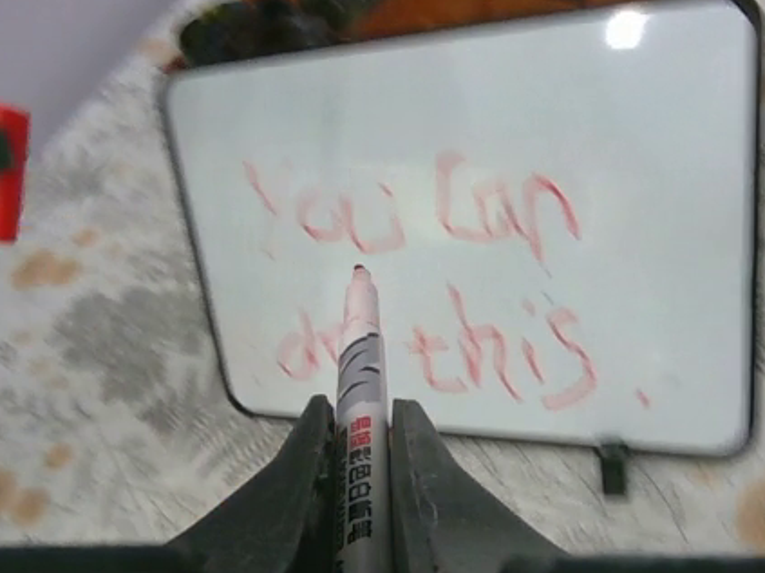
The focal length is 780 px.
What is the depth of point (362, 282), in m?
0.193
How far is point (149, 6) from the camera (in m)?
0.913
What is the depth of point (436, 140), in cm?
36.4
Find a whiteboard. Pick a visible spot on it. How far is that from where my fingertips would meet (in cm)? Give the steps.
Where the fingertips would meet: at (368, 418), depth ~ 14.9 cm
Whiteboard: at (510, 159), depth ~ 35.3 cm
Ahead = object depth - fingertip depth = 35.3 - 14.9 = 20.4 cm
Right of the fingertips ~ 6.3 cm
Down from the fingertips ~ -9.1 cm
Straight-line distance = sqrt(ahead**2 + right**2 + down**2) = sqrt(20.4**2 + 6.3**2 + (-9.1)**2) = 23.2 cm
